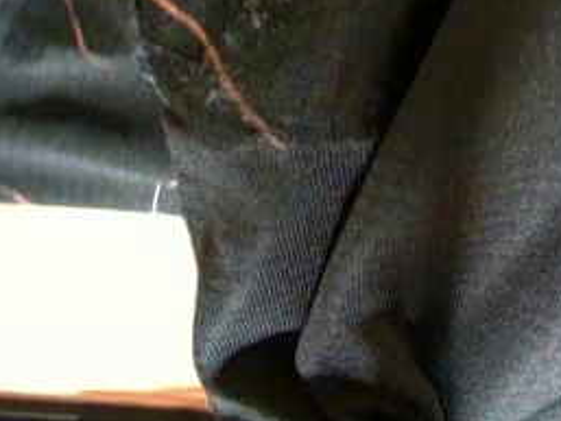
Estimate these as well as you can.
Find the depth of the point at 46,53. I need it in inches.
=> It's roughly 4.5 inches from the lens.
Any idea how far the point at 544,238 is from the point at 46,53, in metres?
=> I'd say 0.079 metres.
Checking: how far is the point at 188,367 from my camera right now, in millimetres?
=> It's roughly 257 millimetres from the lens.
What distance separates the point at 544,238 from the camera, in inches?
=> Looks like 4.1 inches.
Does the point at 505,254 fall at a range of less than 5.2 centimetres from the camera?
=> No
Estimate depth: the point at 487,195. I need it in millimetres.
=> About 98 millimetres from the camera.
